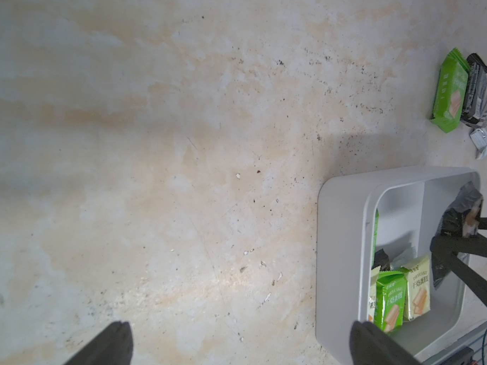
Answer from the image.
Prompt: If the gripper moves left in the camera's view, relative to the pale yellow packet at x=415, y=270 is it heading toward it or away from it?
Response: away from it

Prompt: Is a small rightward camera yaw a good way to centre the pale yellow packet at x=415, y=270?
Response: yes

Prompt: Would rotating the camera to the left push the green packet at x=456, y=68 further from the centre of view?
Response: yes

